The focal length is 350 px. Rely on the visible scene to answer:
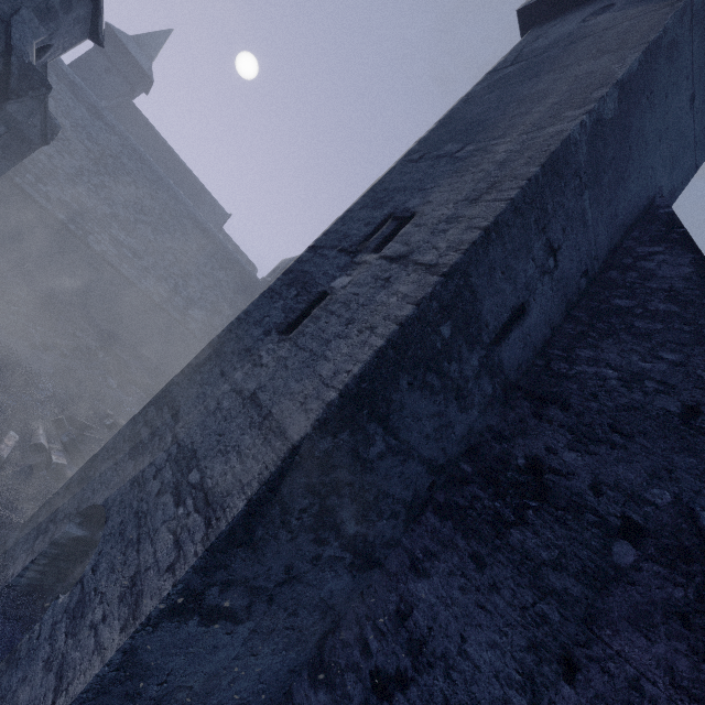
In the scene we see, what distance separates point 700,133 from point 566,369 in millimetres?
5421

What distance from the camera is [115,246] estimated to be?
18.9 meters

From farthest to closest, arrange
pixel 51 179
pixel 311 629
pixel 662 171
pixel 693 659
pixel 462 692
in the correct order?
1. pixel 51 179
2. pixel 662 171
3. pixel 311 629
4. pixel 462 692
5. pixel 693 659

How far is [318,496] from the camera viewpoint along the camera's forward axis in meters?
3.57

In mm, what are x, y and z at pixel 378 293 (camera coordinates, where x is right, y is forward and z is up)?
(303, 4129, 690)

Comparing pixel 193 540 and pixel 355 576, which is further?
pixel 355 576

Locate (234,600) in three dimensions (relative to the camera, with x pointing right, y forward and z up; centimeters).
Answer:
(-112, 333, -235)

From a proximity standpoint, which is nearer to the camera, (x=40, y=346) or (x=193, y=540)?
(x=193, y=540)

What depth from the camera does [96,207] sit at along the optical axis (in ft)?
61.1

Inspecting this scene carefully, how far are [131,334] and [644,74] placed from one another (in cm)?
2261

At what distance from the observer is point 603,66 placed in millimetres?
4816

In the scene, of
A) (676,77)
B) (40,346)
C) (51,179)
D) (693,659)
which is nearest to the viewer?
(693,659)

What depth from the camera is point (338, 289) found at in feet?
15.4

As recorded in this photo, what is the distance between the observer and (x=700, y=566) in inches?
113

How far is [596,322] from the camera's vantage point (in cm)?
519

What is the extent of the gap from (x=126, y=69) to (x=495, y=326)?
130 ft

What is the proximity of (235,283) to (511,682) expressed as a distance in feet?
88.0

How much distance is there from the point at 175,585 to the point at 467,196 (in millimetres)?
5137

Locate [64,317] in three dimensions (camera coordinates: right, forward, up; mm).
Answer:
(-11128, 13617, 1340)

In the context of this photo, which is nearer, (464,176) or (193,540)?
(193,540)

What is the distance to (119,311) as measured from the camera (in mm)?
19344

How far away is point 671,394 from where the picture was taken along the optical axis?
13.4 feet

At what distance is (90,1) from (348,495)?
10.6m
